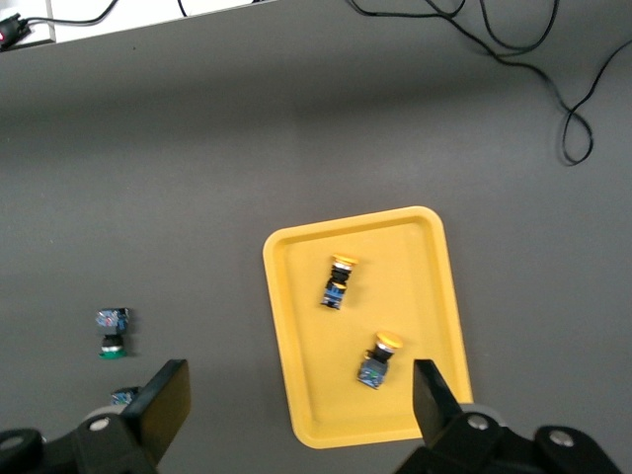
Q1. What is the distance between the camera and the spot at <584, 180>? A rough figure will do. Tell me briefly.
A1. 55 centimetres from the camera.

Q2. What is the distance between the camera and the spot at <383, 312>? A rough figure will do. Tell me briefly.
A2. 58 centimetres from the camera.

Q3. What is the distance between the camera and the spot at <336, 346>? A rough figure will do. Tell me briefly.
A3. 59 centimetres from the camera.

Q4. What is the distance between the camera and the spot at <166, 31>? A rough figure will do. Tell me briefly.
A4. 61 centimetres from the camera.

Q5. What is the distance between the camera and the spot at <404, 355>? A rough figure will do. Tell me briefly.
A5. 58 centimetres from the camera.

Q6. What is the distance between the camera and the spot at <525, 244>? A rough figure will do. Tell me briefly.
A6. 56 centimetres from the camera.

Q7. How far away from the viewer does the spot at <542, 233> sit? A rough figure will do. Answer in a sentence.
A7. Its depth is about 55 centimetres.

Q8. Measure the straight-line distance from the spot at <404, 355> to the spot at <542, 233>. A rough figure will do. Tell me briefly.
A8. ~27 centimetres

